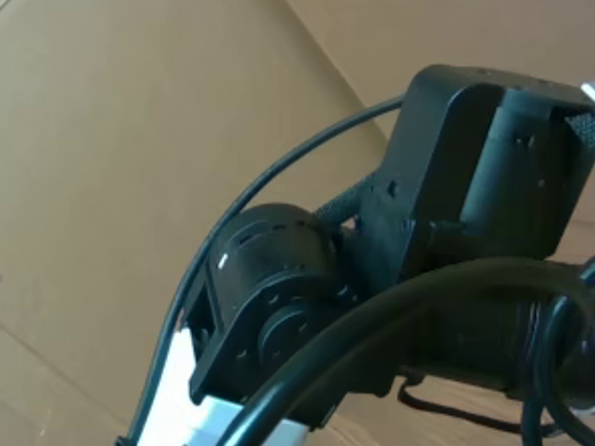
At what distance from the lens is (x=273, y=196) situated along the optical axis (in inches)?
41.24

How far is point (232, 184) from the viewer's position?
1.00 meters

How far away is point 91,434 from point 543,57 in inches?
30.01

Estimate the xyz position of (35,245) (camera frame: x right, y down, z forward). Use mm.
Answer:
(-359, 29, 856)

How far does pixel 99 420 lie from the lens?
36.82 inches

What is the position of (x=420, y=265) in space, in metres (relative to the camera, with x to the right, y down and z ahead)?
(0.044, 0.016, 0.248)

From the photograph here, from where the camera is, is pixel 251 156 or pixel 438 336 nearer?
pixel 438 336

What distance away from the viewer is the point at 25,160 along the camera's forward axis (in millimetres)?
842

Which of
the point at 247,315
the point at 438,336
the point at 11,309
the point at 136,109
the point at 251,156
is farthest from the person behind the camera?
the point at 251,156

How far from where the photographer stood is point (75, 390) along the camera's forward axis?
0.91m

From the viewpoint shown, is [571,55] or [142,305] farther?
[142,305]

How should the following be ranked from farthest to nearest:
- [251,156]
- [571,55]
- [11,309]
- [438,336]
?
[251,156], [11,309], [571,55], [438,336]

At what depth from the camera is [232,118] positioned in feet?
3.21

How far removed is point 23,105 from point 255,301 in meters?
0.72

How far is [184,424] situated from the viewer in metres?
0.26

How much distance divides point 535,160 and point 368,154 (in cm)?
88.6

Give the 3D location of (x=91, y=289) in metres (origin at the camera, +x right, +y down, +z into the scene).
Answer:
(-0.295, 0.095, 0.903)

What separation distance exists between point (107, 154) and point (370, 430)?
513 millimetres

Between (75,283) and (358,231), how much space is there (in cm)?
69.6

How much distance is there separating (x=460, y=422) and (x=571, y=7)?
1.472 ft

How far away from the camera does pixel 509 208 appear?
243 millimetres

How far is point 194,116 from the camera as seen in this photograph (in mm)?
948

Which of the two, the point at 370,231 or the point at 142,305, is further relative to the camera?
the point at 142,305
